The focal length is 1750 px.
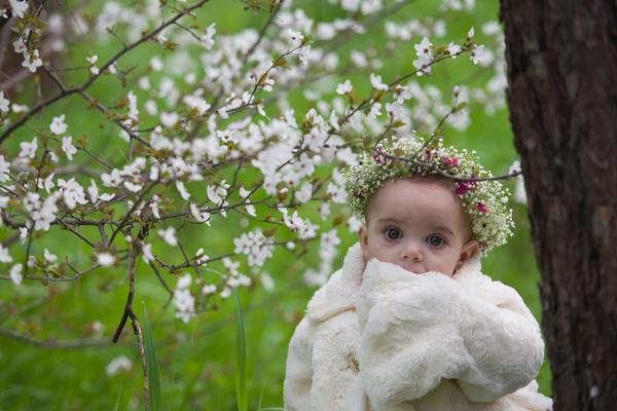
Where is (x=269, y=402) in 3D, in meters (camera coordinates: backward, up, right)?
(-8.00, -0.90, -0.18)

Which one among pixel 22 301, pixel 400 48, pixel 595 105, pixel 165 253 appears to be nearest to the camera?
pixel 595 105

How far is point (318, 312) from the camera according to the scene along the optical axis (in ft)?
16.1

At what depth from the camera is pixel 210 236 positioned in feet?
35.7

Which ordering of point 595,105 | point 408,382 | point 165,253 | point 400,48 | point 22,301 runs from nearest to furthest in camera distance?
point 595,105 → point 408,382 → point 22,301 → point 165,253 → point 400,48

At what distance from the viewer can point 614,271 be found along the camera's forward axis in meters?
3.40

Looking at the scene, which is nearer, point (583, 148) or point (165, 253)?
point (583, 148)

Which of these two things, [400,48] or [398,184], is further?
[400,48]

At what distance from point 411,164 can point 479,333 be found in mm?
632

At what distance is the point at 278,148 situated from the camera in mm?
3950

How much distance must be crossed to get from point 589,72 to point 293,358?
6.13 feet

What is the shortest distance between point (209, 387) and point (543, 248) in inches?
175

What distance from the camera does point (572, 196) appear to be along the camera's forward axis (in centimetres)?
348

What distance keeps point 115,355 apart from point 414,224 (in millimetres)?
4138

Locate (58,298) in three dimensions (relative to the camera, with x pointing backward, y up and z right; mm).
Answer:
(-8912, -475, -1279)

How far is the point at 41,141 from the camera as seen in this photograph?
4.30 m

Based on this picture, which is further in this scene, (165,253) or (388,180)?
(165,253)

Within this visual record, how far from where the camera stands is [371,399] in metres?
4.30

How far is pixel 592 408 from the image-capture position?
3.50 meters

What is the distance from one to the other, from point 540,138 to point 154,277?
6.24 metres

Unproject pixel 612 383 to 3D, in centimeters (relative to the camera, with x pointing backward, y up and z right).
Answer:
(-344, -35, 60)

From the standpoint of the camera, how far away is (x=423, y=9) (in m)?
14.5

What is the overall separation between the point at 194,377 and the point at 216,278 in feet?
7.67
